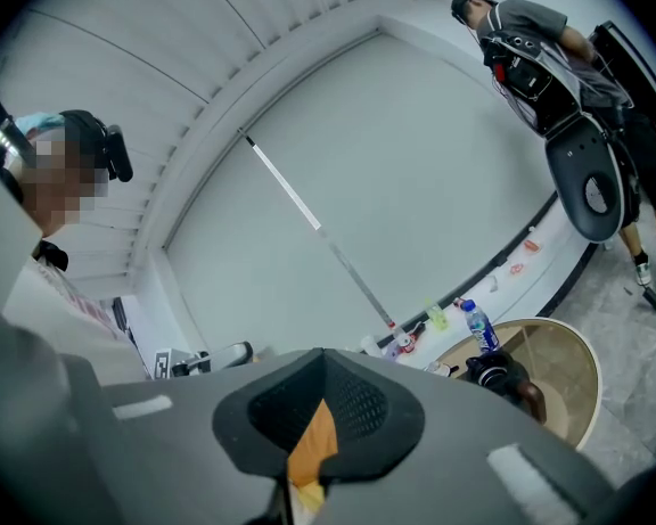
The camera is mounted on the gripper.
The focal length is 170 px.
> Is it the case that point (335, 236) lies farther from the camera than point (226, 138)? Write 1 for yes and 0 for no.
0
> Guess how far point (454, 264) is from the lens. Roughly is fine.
89 centimetres
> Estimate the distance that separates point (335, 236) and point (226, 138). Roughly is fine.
144 centimetres
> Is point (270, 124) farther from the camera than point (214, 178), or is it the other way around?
Point (214, 178)
